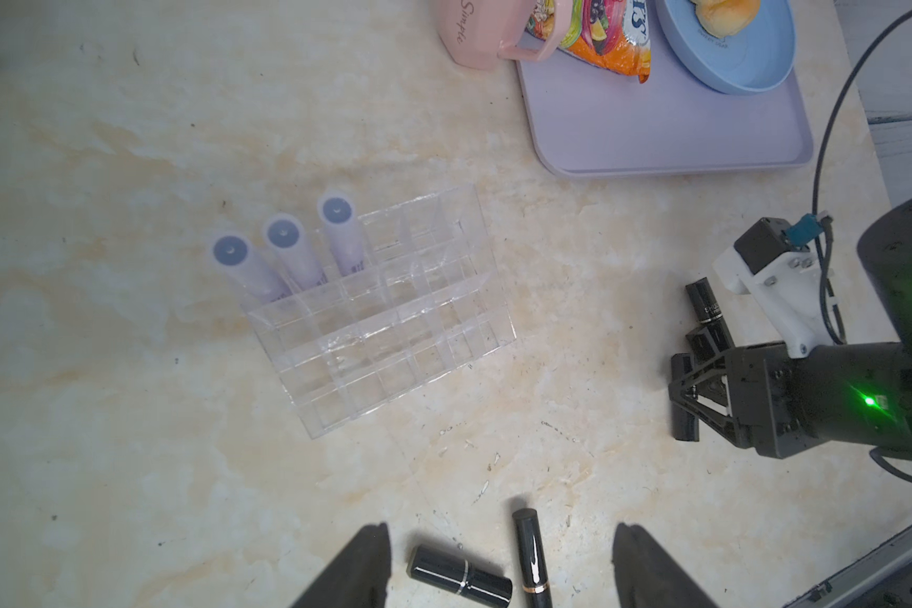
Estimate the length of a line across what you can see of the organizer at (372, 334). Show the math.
True size: about 17.7 cm
Edges: (271, 360), (491, 251)
Apparent size = sqrt((491 - 271)^2 + (360 - 251)^2) = 246 px
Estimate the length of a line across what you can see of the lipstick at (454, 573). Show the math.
True size: about 7.4 cm
Edges: (412, 558), (511, 595)
Apparent size = sqrt((511 - 412)^2 + (595 - 558)^2) = 106 px
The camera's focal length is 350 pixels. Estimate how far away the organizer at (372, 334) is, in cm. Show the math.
Depth = focal length * true size / apparent size = 350 * 17.7 / 246 = 25.2 cm
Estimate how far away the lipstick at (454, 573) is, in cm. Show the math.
Depth = focal length * true size / apparent size = 350 * 7.4 / 106 = 24.4 cm
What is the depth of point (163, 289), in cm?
22.2
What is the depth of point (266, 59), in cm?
25.8
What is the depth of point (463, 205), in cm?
29.1
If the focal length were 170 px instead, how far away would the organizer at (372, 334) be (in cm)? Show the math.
Depth = focal length * true size / apparent size = 170 * 17.7 / 246 = 12.2 cm
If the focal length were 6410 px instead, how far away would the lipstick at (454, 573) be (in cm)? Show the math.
Depth = focal length * true size / apparent size = 6410 * 7.4 / 106 = 447.5 cm
